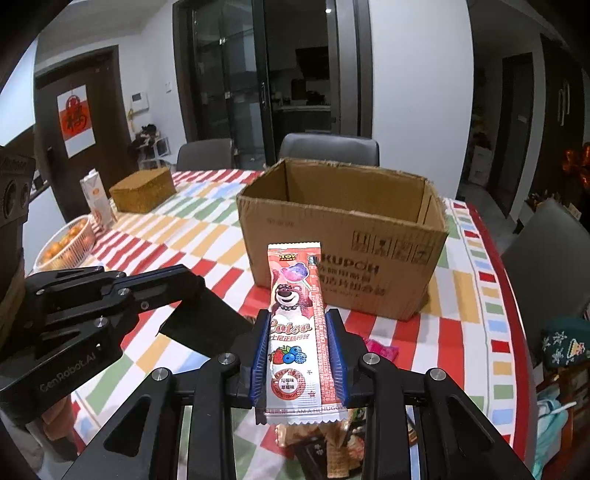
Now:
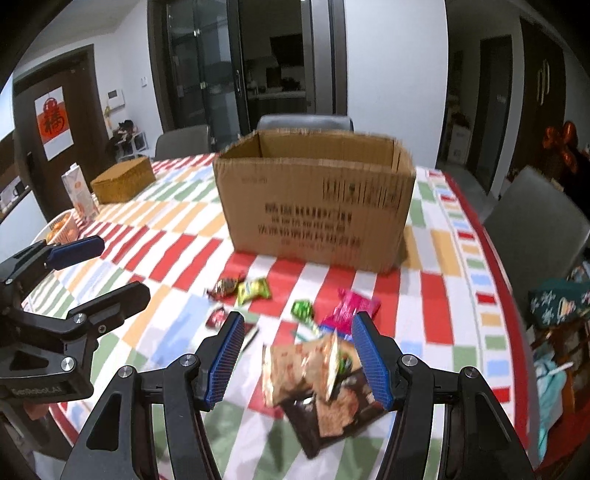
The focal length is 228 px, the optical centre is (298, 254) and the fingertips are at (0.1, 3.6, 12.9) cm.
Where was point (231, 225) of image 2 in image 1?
[253, 261]
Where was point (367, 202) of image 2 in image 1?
[396, 256]
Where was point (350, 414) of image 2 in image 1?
[358, 459]
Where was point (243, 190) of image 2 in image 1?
[268, 231]
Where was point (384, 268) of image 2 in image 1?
[405, 315]
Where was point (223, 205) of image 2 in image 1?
[246, 241]
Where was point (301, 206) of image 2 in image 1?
[327, 253]
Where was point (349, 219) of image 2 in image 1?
[376, 270]
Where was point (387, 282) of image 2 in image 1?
[406, 329]
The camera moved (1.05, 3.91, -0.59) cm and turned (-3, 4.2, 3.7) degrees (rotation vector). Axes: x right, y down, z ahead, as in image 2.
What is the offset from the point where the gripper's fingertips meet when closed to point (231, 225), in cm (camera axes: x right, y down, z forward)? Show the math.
Match in image 1: (253, 261)
Lens distortion: small
Corrected for the turn = (253, 261) rotated by (3, -4.2, -3.7) degrees = (236, 253)
Parallax in y = 253 - 225 = 28 px
Pixels from centre = 253 - 254 = -1 px
Depth = (focal length · move down - pixels from centre · move ahead) / parallax = (228 · 3.91 - (-1) · (-0.59)) / 28 = (891.48 - 0.59) / 28 = 890.89 / 28 = 31.8 cm
Right of the camera ≈ -9.8 cm
Down from the camera ≈ -4.2 cm
Offset = (right, down, depth) - fingertips = (-9.8, -4.2, 31.8) - (0.1, 3.6, 12.9) = (-9.9, -7.8, 18.9) cm
Between the fingers? no
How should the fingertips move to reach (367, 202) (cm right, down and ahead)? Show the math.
Match in image 1: (396, 256)
Lens distortion: too large to triangulate
Depth by eye ≈ 22.7 cm
Right of the camera ≈ 7.3 cm
Down from the camera ≈ -5.5 cm
Offset = (right, down, depth) - fingertips = (7.3, -5.5, 22.7) - (0.1, 3.6, 12.9) = (7.2, -9.1, 9.8) cm
Between the fingers? no
